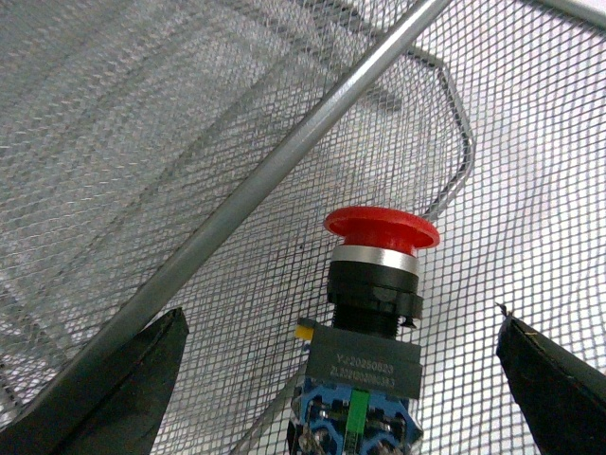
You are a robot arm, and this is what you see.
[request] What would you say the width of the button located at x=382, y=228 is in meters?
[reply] 0.01
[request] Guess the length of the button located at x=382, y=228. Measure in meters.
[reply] 0.03
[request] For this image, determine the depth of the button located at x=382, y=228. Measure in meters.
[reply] 0.11
